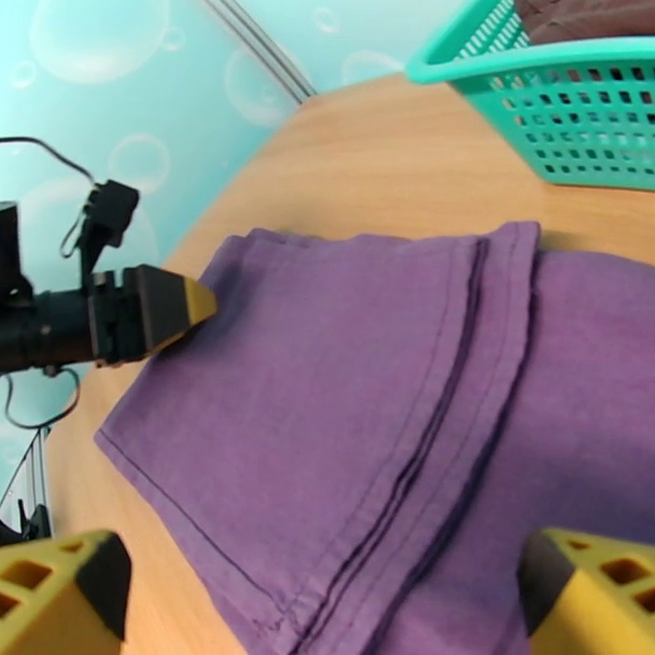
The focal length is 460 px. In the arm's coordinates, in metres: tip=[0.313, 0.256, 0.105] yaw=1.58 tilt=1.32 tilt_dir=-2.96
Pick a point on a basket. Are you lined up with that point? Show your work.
Basket: pixel (630, 112)
Where the gripper would land if it went straight down: (459, 606)
Error right in the image ≈ 0.148 m
Error up in the image ≈ 0.143 m
Image right, in the arm's axes = (cos(yaw), sin(yaw)) = (cos(1.58), sin(1.58)) = (-0.009, 1.000)
Image up, in the arm's axes = (-sin(yaw), cos(yaw)) = (-1.000, -0.009)
Move = error right * image right + error up * image up = 0.148 * (-0.009, 1.000) + 0.143 * (-1.000, -0.009) = (-0.144, 0.147) m
Goal = tip + move = (0.313, 0.256) + (-0.144, 0.147) = (0.169, 0.403) m
Distance to move = sqrt((-0.144)^2 + 0.147^2) = 0.206 m
Lined up (within 0.02 m)? 0.206 >= 0.02, so no
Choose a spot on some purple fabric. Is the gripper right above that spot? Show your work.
Purple fabric: pixel (621, 444)
Where the gripper would land if it went straight down: (459, 606)
Error right in the image ≈ 0.074 m
Error up in the image ≈ 0.041 m
Image right, in the arm's axes = (cos(yaw), sin(yaw)) = (cos(1.58), sin(1.58)) = (-0.009, 1.000)
Image up, in the arm's axes = (-sin(yaw), cos(yaw)) = (-1.000, -0.009)
Move = error right * image right + error up * image up = 0.074 * (-0.009, 1.000) + 0.041 * (-1.000, -0.009) = (-0.042, 0.074) m
Goal = tip + move = (0.313, 0.256) + (-0.042, 0.074) = (0.271, 0.330) m
Distance to move = sqrt((-0.042)^2 + 0.074^2) = 0.085 m
Lined up (within 0.02 m)? 0.085 >= 0.02, so no
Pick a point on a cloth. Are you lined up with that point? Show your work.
Cloth: pixel (280, 437)
Where the gripper would land if it went straight down: (459, 606)
Error right in the image ≈ -0.088 m
Error up in the image ≈ 0.110 m
Image right, in the arm's axes = (cos(yaw), sin(yaw)) = (cos(1.58), sin(1.58)) = (-0.009, 1.000)
Image up, in the arm's axes = (-sin(yaw), cos(yaw)) = (-1.000, -0.009)
Move = error right * image right + error up * image up = -0.088 * (-0.009, 1.000) + 0.110 * (-1.000, -0.009) = (-0.109, -0.089) m
Goal = tip + move = (0.313, 0.256) + (-0.109, -0.089) = (0.204, 0.167) m
Distance to move = sqrt((-0.109)^2 + (-0.089)^2) = 0.141 m
Lined up (within 0.02 m)? 0.141 >= 0.02, so no
